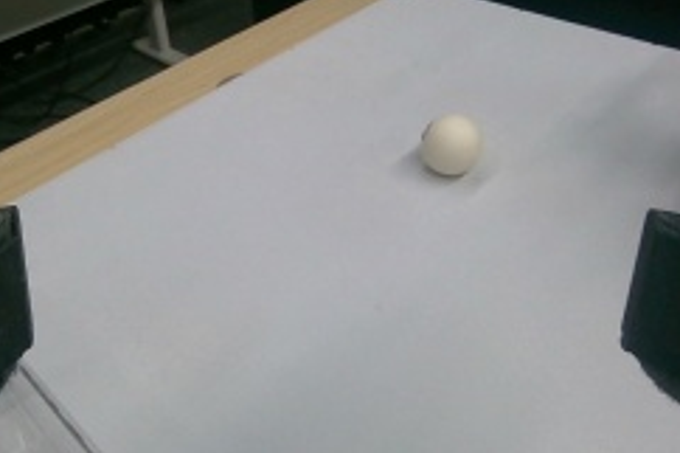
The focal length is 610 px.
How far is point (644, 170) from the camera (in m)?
0.407
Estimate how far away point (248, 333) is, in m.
0.327
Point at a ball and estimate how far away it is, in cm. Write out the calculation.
Position in the image: (448, 147)
Endpoints: (450, 113), (450, 175)
Apparent span = 175 - 113 = 62 px
True span ≈ 4.0 cm
Distance = focal length · true span / apparent span = 610 · 4.0 / 62 = 39.4 cm
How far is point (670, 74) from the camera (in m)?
0.493
